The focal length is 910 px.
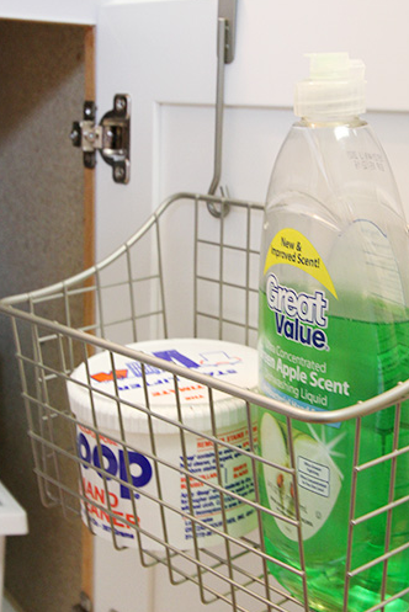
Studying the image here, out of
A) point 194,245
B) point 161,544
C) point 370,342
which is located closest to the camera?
point 370,342

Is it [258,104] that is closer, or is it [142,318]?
[258,104]

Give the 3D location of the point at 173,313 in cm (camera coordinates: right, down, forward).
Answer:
(-2, 1, 73)

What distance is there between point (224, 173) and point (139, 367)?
16 cm

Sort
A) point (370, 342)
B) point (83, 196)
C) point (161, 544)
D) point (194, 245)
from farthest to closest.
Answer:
1. point (83, 196)
2. point (194, 245)
3. point (161, 544)
4. point (370, 342)

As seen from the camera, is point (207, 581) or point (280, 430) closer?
point (280, 430)

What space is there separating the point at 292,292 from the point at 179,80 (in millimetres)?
278

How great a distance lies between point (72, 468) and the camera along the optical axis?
3.06 ft

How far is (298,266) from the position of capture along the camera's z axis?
0.46 meters

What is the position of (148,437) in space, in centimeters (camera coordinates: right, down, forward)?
(-3, 8, 54)

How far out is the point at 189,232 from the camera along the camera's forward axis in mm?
697

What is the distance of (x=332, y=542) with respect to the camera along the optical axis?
460mm

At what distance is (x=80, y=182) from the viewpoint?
32.9 inches

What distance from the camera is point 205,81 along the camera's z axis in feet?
2.14

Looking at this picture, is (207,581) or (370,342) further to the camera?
(207,581)

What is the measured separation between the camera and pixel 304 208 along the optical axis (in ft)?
1.53

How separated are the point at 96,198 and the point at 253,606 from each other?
1.19ft

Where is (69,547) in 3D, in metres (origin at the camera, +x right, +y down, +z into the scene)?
(-0.14, 0.25, 0.97)

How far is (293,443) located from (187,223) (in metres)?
0.28

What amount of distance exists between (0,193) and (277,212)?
62 cm

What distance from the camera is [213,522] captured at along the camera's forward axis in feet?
1.74

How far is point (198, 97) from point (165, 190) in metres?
0.09

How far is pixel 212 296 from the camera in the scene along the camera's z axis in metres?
0.68
